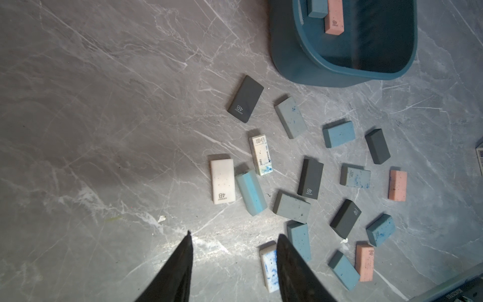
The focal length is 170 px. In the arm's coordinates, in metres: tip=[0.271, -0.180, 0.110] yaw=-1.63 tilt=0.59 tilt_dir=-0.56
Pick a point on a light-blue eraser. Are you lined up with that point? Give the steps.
Light-blue eraser: pixel (250, 195)
Where the gripper would land: (209, 200)
Error right in the image ≈ 0.044 m
Error up in the image ≈ 0.006 m
Image right, in the arm's axes = (cos(yaw), sin(yaw)) = (cos(-1.63), sin(-1.63)) = (-0.059, -0.998)
Image up, in the arm's axes = (-sin(yaw), cos(yaw)) = (0.998, -0.059)
Move = error right * image right + error up * image up = 0.044 * (-0.059, -0.998) + 0.006 * (0.998, -0.059) = (0.003, -0.044) m
New position = tip + move = (0.271, -0.180) + (0.003, -0.044) = (0.274, -0.224) m
Length of the move = sqrt(0.003^2 + (-0.044)^2) = 0.044 m
Lined up (within 0.02 m)? 0.044 >= 0.02, so no
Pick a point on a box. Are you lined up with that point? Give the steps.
Box: pixel (314, 70)
Where the gripper would land: (209, 200)
Error right in the image ≈ 0.095 m
Error up in the image ≈ 0.125 m
Image right, in the arm's axes = (cos(yaw), sin(yaw)) = (cos(-1.63), sin(-1.63)) = (-0.059, -0.998)
Image up, in the arm's axes = (-sin(yaw), cos(yaw)) = (0.998, -0.059)
Move = error right * image right + error up * image up = 0.095 * (-0.059, -0.998) + 0.125 * (0.998, -0.059) = (0.119, -0.102) m
New position = tip + move = (0.271, -0.180) + (0.119, -0.102) = (0.390, -0.282) m
Length of the move = sqrt(0.119^2 + (-0.102)^2) = 0.157 m
Lined up (within 0.02 m)? 0.157 >= 0.02, so no
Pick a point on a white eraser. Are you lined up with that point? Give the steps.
White eraser: pixel (222, 181)
Where the gripper would land: (209, 200)
Error right in the image ≈ 0.013 m
Error up in the image ≈ 0.020 m
Image right, in the arm's axes = (cos(yaw), sin(yaw)) = (cos(-1.63), sin(-1.63)) = (-0.059, -0.998)
Image up, in the arm's axes = (-sin(yaw), cos(yaw)) = (0.998, -0.059)
Move = error right * image right + error up * image up = 0.013 * (-0.059, -0.998) + 0.020 * (0.998, -0.059) = (0.019, -0.014) m
New position = tip + move = (0.271, -0.180) + (0.019, -0.014) = (0.290, -0.194) m
Length of the move = sqrt(0.019^2 + (-0.014)^2) = 0.024 m
Lined up (within 0.02 m)? 0.024 >= 0.02, so no
